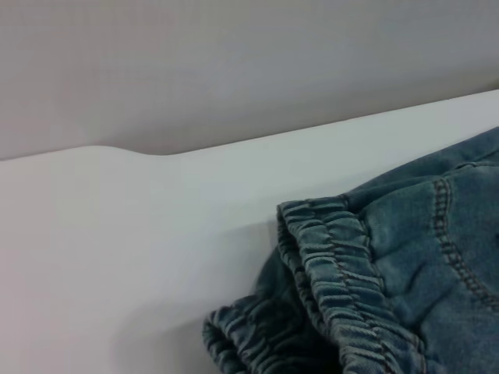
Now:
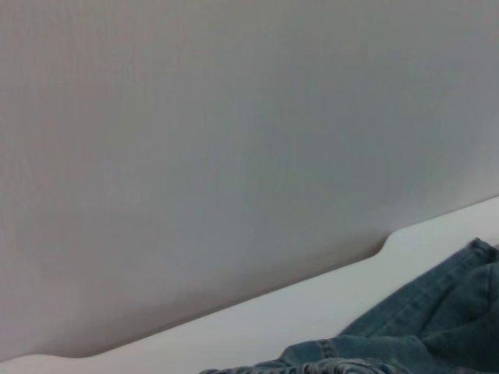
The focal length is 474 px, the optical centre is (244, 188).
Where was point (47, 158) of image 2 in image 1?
out of view
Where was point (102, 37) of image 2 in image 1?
out of view
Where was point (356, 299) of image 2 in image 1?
[471, 133]
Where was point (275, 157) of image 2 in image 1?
out of view
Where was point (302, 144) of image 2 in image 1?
out of view
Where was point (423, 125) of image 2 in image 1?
out of view
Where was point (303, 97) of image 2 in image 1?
out of view
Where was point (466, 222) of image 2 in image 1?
out of view
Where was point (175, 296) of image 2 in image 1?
[254, 105]
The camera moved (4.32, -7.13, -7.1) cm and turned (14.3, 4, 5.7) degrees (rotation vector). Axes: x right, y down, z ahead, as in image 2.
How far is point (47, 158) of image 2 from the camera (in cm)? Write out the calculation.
Same point in image 1: out of view, so can't triangulate
Estimated depth ≈ 30.4 cm
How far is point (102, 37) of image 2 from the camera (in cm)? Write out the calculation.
Same point in image 1: out of view, so can't triangulate
Estimated depth ≈ 28.0 cm
